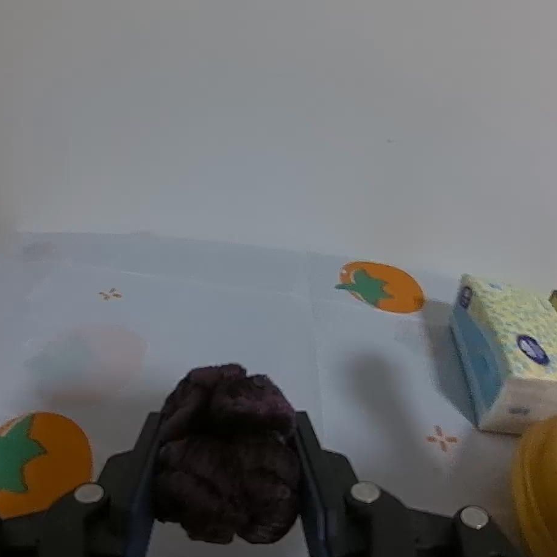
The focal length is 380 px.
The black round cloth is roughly 3.4 cm across.
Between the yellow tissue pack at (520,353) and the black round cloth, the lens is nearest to the black round cloth.
